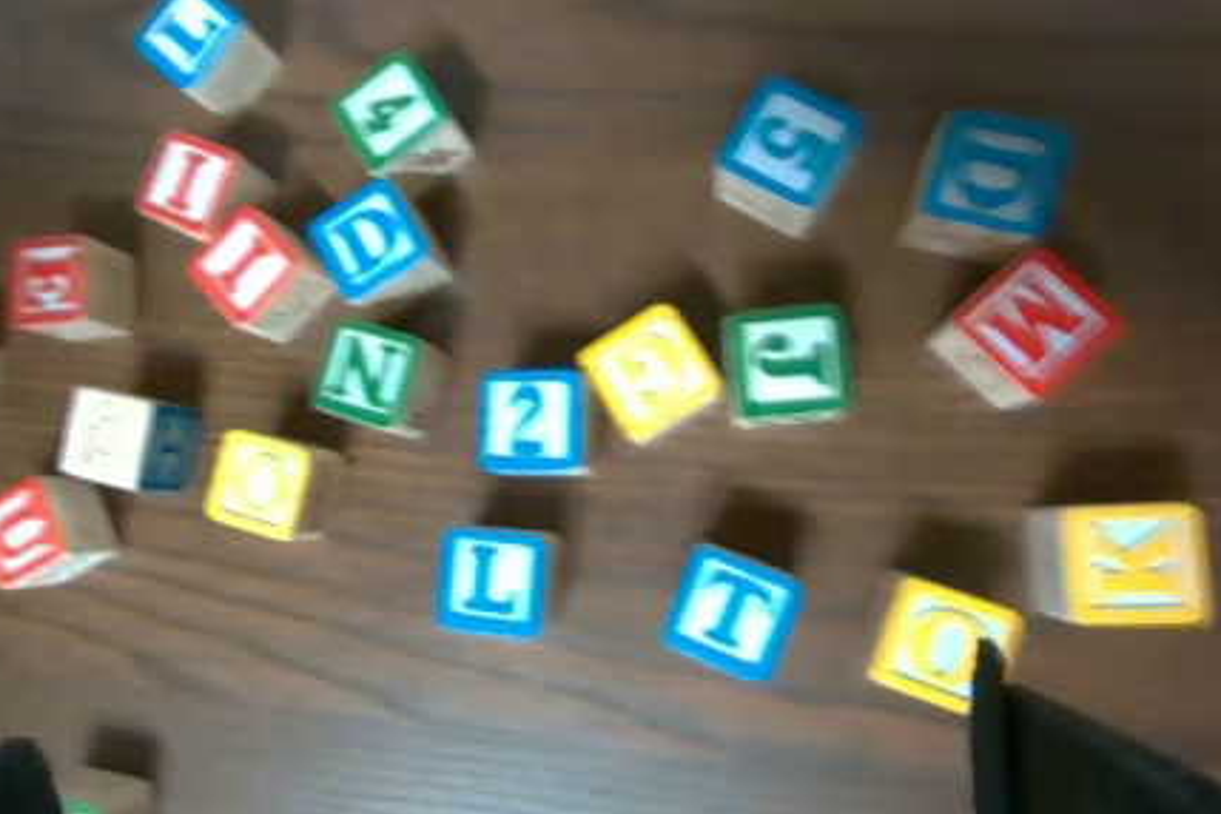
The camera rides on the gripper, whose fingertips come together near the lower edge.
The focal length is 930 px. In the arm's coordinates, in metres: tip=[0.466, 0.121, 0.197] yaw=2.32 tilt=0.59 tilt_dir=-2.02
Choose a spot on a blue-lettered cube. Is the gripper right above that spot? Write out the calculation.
Blue-lettered cube: at (735, 610)
Going straight down, the gripper lands at: (647, 644)
Gap right in the picture ~ 0.027 m
Gap up in the picture ~ 0.013 m
Picture right, in the arm's axes = (cos(yaw), sin(yaw)) = (cos(2.32), sin(2.32)) = (-0.681, 0.732)
Picture up, in the arm's axes = (-sin(yaw), cos(yaw)) = (-0.732, -0.681)
Move = gap right * picture right + gap up * picture up = 0.027 * (-0.681, 0.732) + 0.013 * (-0.732, -0.681) = (-0.028, 0.011) m
Target = tip + move = (0.466, 0.121) + (-0.028, 0.011) = (0.438, 0.132) m
Length of the move = sqrt((-0.028)**2 + 0.011**2) = 0.030 m
Lined up (within 0.02 m)? 0.030 >= 0.02, so no
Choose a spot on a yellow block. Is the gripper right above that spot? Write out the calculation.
Yellow block: at (647, 365)
Going straight down, the gripper lands at: (647, 644)
Gap right in the picture ~ 0.004 m
Gap up in the picture ~ 0.082 m
Picture right, in the arm's axes = (cos(yaw), sin(yaw)) = (cos(2.32), sin(2.32)) = (-0.681, 0.732)
Picture up, in the arm's axes = (-sin(yaw), cos(yaw)) = (-0.732, -0.681)
Move = gap right * picture right + gap up * picture up = 0.004 * (-0.681, 0.732) + 0.082 * (-0.732, -0.681) = (-0.063, -0.053) m
Target = tip + move = (0.466, 0.121) + (-0.063, -0.053) = (0.403, 0.068) m
Length of the move = sqrt((-0.063)**2 + (-0.053)**2) = 0.082 m
Lined up (within 0.02 m)? 0.082 >= 0.02, so no
